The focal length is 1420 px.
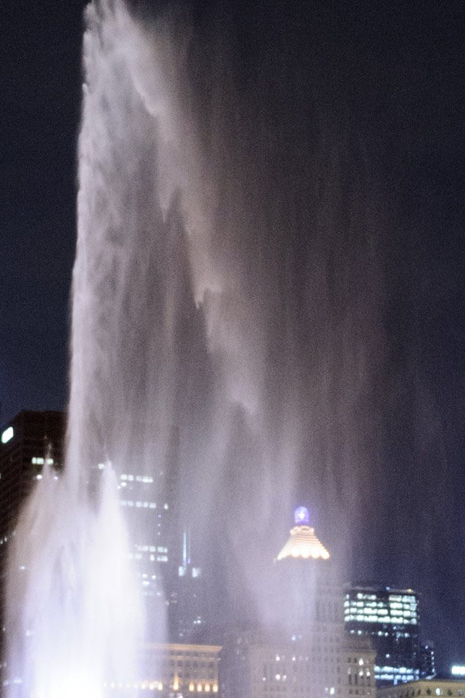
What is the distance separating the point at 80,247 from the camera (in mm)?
74160

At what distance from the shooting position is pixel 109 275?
75.0 meters

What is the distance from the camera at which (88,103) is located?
73039mm

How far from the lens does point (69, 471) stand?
77373mm

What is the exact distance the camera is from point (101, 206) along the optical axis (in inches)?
2939

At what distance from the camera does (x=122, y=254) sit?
249 ft
